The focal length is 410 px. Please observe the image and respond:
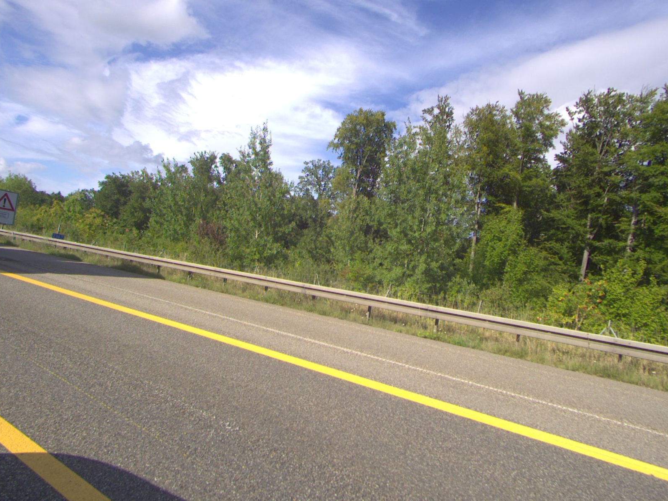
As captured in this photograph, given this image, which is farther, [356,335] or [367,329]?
[367,329]

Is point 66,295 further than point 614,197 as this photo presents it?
No

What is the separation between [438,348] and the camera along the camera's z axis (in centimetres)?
849

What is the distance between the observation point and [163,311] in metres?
8.78

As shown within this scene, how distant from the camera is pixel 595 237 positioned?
46.9m

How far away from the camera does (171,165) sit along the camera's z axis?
38108mm

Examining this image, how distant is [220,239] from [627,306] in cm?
2214

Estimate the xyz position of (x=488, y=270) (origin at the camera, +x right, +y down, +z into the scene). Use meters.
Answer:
(11.22, 1.42, 29.38)

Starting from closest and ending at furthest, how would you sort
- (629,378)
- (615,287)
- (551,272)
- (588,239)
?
(629,378), (615,287), (551,272), (588,239)

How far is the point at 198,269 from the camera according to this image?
50.5 feet

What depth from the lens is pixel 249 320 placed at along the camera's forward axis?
8.87m

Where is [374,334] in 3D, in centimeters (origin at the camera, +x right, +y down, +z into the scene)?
(92, 181, 920)

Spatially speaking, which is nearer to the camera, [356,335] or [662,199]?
[356,335]

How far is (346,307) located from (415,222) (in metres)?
10.8

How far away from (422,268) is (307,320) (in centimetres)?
1169

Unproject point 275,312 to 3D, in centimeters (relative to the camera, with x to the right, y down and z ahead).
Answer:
(-151, 154, 1072)

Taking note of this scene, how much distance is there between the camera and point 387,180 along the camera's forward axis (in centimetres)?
2271

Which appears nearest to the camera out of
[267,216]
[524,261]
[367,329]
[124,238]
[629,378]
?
[629,378]

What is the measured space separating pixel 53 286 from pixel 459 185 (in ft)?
60.4

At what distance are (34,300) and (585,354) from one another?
37.4 feet

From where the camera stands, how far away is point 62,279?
12.0m

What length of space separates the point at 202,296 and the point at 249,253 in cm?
1647

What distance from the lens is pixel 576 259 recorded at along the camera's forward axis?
5204cm
